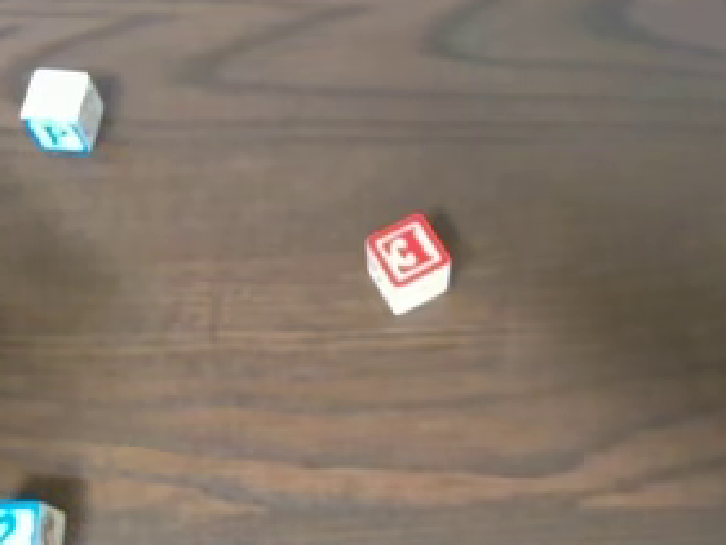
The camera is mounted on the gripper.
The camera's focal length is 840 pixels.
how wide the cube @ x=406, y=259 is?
About 35 mm

